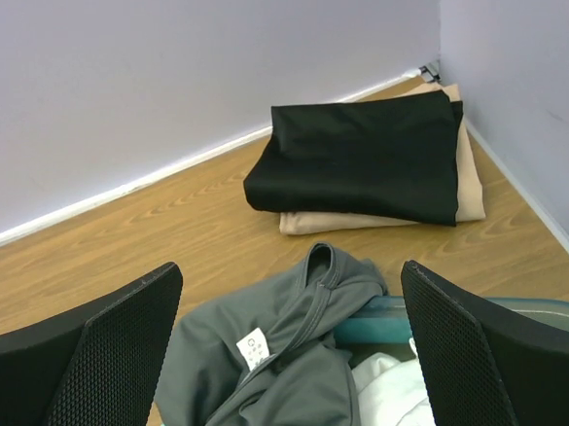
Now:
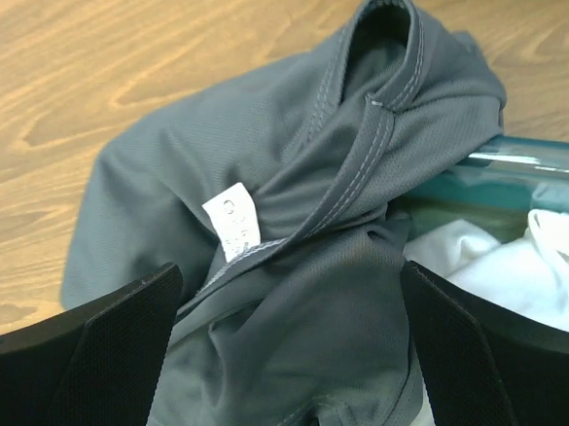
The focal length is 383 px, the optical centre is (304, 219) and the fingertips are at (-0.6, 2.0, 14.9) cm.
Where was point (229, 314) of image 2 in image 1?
[250, 400]
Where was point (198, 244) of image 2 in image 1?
[231, 370]
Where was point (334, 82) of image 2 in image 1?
[302, 278]
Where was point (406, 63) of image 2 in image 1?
[331, 268]
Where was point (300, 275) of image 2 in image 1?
[288, 371]
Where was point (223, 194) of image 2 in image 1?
[248, 335]
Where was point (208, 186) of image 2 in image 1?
[240, 334]
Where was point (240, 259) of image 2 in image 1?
[258, 366]
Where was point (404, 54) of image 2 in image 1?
[330, 265]
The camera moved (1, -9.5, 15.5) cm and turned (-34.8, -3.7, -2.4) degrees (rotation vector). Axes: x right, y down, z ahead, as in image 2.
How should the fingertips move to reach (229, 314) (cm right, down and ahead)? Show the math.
Match in image 1: (250, 400)
Lens distortion: small
Corrected for the turn = (250, 400) rotated by (34.8, 3.7, 2.4) degrees = (277, 153)
Shift in y = 153 - 314 = -161 px
Pixels from centre = 153 - 219 = -66 px
Depth = (focal length * move down - pixels from centre * move ahead) / shift = (383 * (-9.5) - (-66) * 15.5) / (-161) = (-3638.5 - (-1023)) / (-161) = -2615.5 / (-161) = 16.2 cm
Right of the camera = (x - centre x) * depth / focal length = (229 - 304) * 16.2 / 383 = -3.2 cm
Down from the camera = (y - centre y) * depth / focal length = (314 - 219) * 16.2 / 383 = 4.0 cm
From the fingertips = (right, down, depth) - fingertips = (-3.2, 4.0, 16.2) - (-0.6, 2.0, 14.9) = (-2.6, 2.0, 1.3) cm
Between the fingers? no
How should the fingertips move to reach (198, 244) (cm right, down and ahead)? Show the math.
Match in image 1: (231, 370)
Lens distortion: small
Corrected for the turn = (231, 370) rotated by (34.8, 3.7, 2.4) degrees = (259, 126)
Shift in y = 126 - 244 = -118 px
Pixels from centre = 126 - 219 = -93 px
Depth = (focal length * move down - pixels from centre * move ahead) / shift = (383 * (-9.5) - (-93) * 15.5) / (-118) = (-3638.5 - (-1441.5)) / (-118) = -2197 / (-118) = 18.6 cm
Right of the camera = (x - centre x) * depth / focal length = (198 - 304) * 18.6 / 383 = -5.1 cm
Down from the camera = (y - centre y) * depth / focal length = (244 - 219) * 18.6 / 383 = 1.2 cm
From the fingertips = (right, down, depth) - fingertips = (-5.1, 1.2, 18.6) - (-0.6, 2.0, 14.9) = (-4.5, -0.8, 3.7) cm
Between the fingers? no
